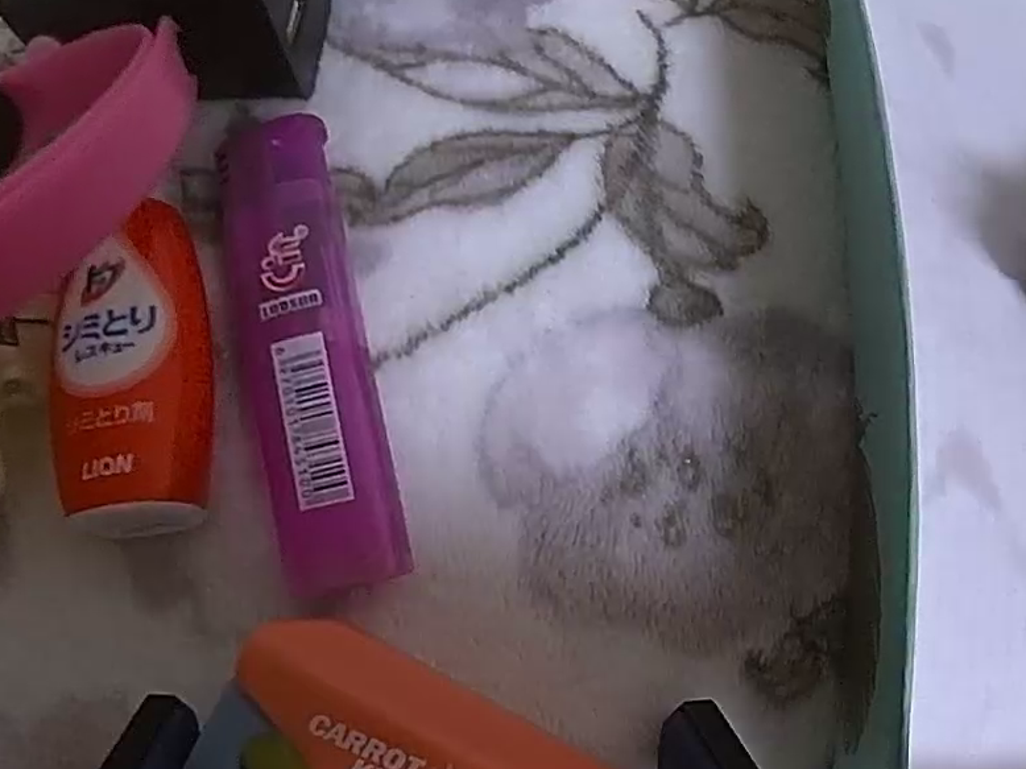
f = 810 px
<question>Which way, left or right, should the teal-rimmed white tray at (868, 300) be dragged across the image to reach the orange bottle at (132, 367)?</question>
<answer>Left.</answer>
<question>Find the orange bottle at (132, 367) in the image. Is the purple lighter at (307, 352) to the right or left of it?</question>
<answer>Right.</answer>
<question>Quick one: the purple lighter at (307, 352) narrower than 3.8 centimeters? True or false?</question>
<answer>True.</answer>
